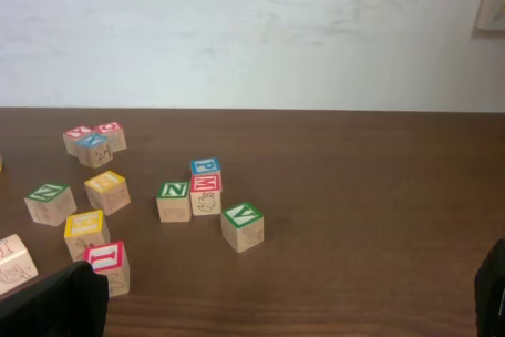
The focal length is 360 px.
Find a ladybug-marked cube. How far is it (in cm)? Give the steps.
Location: (50, 202)
Endpoints: (42, 185), (61, 223)
Size in the image = sqrt((61 - 42)^2 + (223 - 185)^2) = 42 px
Actual size: about 4.3 cm
Depth = focal length * actual size / size in the image = 360 * 4.3 / 42 = 36.9 cm
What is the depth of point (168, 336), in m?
0.26
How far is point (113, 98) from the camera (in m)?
0.62
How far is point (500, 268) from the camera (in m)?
0.08
